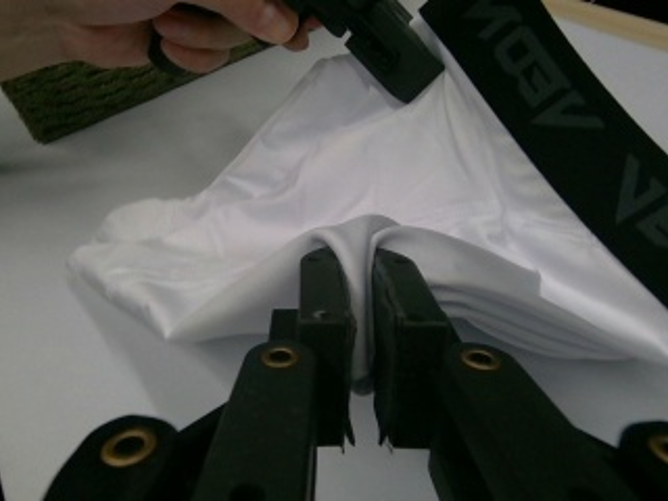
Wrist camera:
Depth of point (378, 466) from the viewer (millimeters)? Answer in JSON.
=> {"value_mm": 165}
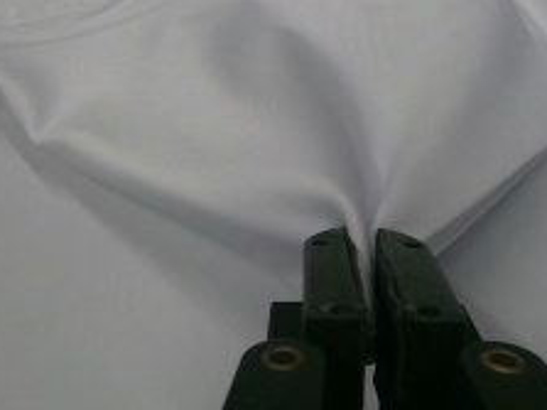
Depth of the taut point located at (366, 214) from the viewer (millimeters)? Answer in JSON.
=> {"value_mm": 109}
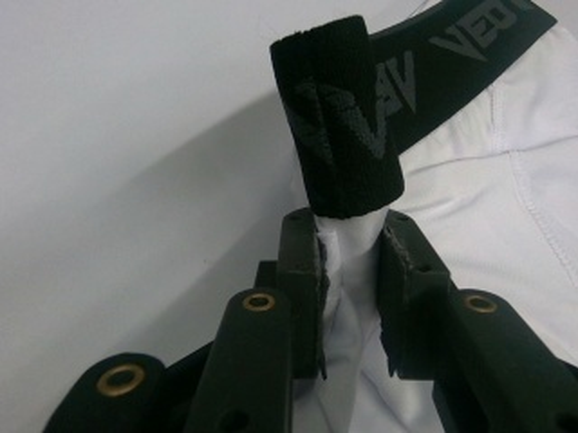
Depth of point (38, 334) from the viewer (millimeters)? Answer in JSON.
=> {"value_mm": 89}
